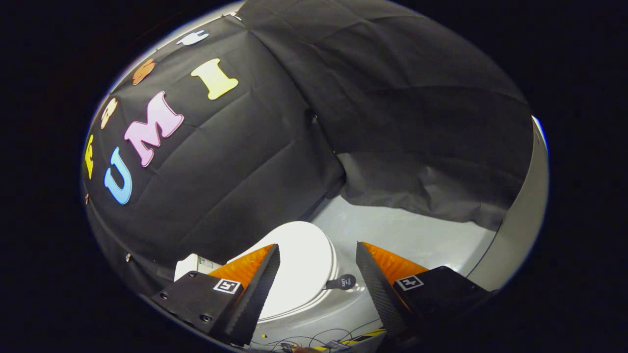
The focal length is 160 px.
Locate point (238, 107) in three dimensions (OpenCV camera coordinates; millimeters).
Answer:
(-364, -395, 590)

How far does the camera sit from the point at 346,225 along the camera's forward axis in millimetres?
861

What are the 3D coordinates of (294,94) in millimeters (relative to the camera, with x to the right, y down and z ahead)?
(-120, -517, 698)

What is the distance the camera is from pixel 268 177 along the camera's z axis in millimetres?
771

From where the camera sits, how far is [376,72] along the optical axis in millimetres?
407

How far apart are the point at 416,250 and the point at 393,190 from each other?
0.390 m

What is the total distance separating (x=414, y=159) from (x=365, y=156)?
10.67 inches

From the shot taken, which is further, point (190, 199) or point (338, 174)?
point (338, 174)

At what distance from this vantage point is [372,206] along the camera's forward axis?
881 mm

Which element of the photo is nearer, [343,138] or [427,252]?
[427,252]

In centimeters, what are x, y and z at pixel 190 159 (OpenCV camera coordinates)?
(-58.1, -12.3, 55.5)

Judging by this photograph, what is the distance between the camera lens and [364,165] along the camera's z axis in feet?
2.907

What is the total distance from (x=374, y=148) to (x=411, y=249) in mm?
573

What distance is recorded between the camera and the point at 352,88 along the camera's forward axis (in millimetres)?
534

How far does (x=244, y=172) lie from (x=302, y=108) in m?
0.471

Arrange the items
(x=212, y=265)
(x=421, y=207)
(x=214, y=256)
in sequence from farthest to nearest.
1. (x=214, y=256)
2. (x=421, y=207)
3. (x=212, y=265)

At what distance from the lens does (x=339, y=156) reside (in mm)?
983

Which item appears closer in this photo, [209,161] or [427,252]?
[427,252]

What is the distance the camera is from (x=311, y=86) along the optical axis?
63.8 cm

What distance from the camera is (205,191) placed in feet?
2.086

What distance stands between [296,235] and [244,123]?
589 millimetres

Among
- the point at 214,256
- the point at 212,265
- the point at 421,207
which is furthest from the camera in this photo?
the point at 214,256

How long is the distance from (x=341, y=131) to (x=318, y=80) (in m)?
0.322
